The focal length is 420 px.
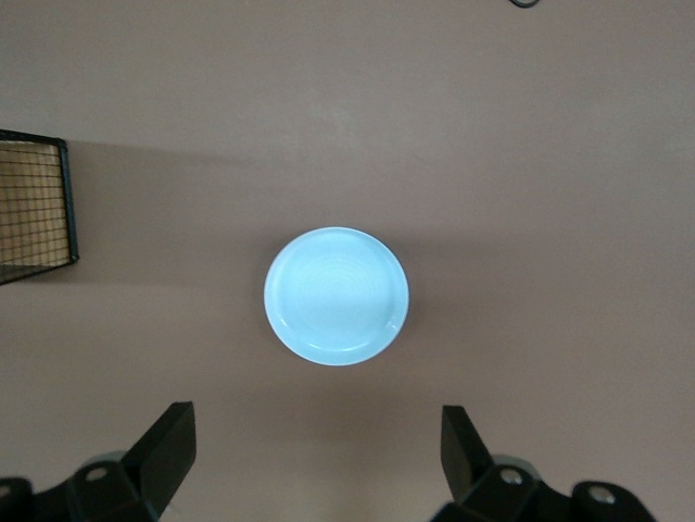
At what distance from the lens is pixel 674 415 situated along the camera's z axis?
59.0cm

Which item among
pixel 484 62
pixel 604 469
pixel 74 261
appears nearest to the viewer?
pixel 484 62

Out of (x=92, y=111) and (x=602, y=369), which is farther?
(x=602, y=369)

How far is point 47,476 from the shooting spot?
618mm

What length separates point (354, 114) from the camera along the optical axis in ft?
1.689

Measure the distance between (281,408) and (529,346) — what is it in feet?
1.163

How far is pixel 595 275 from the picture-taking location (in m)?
0.552

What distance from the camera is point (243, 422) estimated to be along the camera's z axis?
598 mm

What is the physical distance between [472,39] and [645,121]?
0.237 metres

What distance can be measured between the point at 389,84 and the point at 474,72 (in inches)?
4.05

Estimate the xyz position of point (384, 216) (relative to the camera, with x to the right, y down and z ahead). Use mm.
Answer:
(44, -59, 540)

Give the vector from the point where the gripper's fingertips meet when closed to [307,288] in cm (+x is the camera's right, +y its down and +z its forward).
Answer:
(-4.5, -2.5, 39.3)

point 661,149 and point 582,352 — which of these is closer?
point 661,149

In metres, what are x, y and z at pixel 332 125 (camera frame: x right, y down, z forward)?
(-0.022, -0.169, 0.518)

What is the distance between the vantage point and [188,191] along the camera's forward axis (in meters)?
0.535

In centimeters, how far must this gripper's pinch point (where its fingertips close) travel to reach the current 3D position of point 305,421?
46.7

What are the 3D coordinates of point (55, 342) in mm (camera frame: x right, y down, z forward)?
(-408, 110, 576)

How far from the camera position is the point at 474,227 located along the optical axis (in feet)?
1.775

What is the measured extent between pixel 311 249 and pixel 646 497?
2.012 feet

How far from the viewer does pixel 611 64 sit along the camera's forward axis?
0.500m

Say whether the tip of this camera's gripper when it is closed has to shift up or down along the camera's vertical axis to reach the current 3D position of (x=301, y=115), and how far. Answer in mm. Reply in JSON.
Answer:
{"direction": "up", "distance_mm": 240}

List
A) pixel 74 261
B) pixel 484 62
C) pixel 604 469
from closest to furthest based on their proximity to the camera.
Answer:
pixel 484 62 → pixel 74 261 → pixel 604 469

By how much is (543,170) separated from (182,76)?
460mm

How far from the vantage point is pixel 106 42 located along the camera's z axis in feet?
1.644

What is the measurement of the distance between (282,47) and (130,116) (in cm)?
20.7

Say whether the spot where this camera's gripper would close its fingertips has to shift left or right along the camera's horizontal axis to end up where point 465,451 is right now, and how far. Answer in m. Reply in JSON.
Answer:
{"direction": "right", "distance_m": 0.043}
